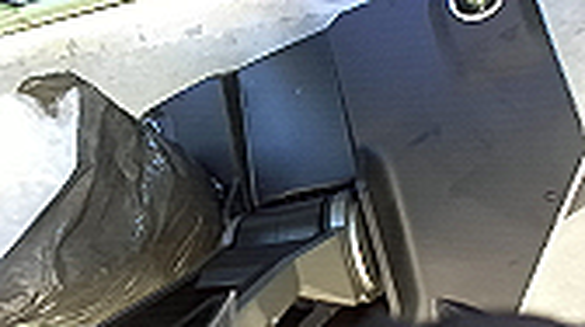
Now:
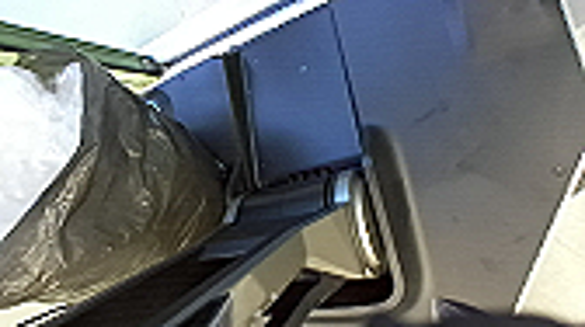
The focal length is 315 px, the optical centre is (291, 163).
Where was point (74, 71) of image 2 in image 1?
moved
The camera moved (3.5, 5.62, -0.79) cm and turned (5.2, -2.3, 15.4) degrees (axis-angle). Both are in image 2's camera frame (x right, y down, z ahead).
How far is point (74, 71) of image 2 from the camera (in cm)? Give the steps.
Match in image 1: it moved, so can't triangulate
Depth by eye ≈ 30.7 cm
